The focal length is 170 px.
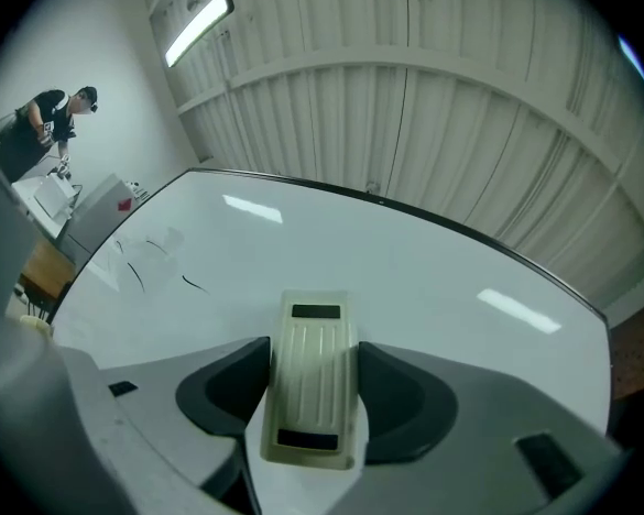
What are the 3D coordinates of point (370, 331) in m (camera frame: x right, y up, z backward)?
(0.037, -0.056, -0.117)

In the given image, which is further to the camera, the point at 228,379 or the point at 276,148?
the point at 276,148

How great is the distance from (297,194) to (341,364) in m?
0.232

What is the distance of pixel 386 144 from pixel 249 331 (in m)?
1.363

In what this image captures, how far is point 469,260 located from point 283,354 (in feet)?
0.673

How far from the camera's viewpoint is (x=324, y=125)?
1132mm

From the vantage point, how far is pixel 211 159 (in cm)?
203.2

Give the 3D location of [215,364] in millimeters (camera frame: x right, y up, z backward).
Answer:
(-42, -43, -52)

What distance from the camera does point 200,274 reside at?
0.524ft

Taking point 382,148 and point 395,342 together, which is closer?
point 395,342

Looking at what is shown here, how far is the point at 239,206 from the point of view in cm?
23.9

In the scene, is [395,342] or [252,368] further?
[395,342]

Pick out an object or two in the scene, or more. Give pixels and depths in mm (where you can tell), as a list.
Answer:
- eraser (310, 381): 80 mm
- person (50, 117)

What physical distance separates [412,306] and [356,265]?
6.2 centimetres

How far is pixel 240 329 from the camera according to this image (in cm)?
12.2

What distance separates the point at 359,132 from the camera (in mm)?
1055

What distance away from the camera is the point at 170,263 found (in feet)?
0.568

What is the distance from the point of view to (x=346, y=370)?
0.273 feet
